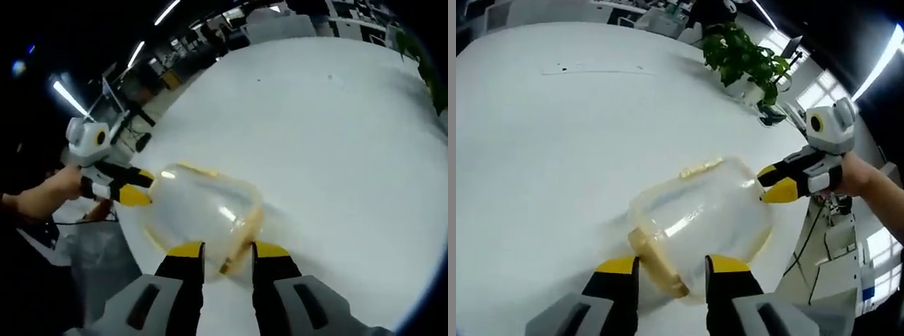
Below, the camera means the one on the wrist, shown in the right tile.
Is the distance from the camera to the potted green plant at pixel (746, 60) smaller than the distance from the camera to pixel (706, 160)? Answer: no
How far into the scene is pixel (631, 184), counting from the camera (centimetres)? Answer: around 21.2 centimetres
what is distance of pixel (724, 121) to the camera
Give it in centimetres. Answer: around 45.2 centimetres
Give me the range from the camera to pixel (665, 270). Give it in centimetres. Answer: around 10.2 centimetres
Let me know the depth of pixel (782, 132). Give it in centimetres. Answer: around 80.9 centimetres
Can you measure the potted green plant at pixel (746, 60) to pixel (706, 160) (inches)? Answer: around 17.1 inches
